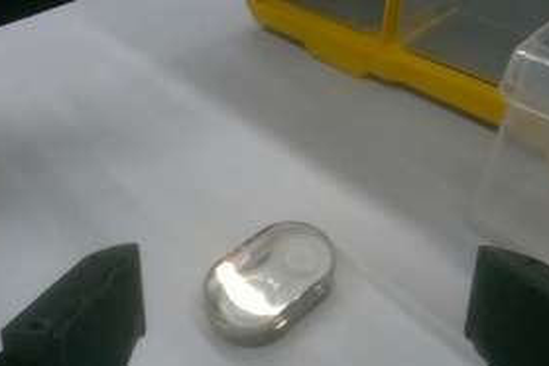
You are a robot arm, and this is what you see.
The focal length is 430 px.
- To pick up the case @ (270,280), how wide is it across in centimetres? Round it.
= 4
- Actual length of the case @ (270,280), please. [centimetres] Round it.
= 6
